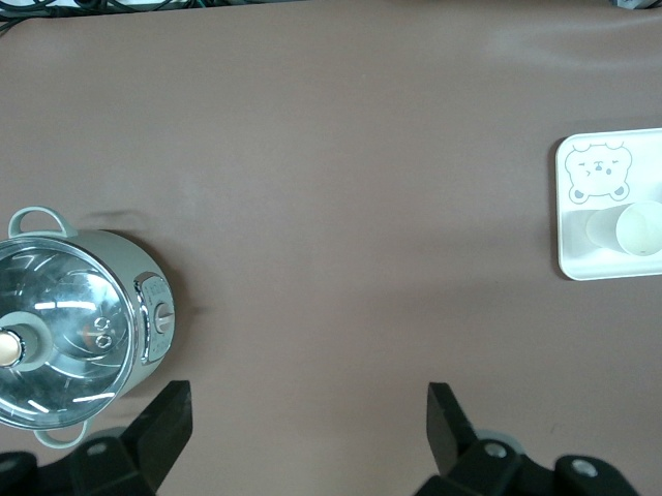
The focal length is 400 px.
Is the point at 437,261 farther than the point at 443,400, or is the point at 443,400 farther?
the point at 437,261

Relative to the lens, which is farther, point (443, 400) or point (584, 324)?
point (584, 324)

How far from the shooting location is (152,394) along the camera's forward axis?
0.634 m

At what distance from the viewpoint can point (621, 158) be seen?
0.604 metres

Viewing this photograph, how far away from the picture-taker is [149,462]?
0.393 feet

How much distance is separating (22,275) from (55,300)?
0.050 meters

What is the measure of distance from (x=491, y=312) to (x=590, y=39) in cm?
43.6

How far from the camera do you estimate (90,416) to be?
0.504 metres

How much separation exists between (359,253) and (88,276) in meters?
0.378

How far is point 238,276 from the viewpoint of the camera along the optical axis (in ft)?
2.034

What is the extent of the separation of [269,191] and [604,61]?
542 mm

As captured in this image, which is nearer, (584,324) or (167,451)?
(167,451)

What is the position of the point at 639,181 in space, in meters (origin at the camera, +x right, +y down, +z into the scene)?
(0.467, -0.109, 0.608)

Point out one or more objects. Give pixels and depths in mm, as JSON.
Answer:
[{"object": "cup", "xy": [638, 227], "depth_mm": 543}, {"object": "tray", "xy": [579, 264], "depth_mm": 615}]

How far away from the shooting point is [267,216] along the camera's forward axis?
613 millimetres

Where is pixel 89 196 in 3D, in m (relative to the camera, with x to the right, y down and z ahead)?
(-0.375, -0.085, 0.610)

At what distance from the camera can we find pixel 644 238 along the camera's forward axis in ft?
1.788

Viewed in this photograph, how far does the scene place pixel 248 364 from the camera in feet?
2.069
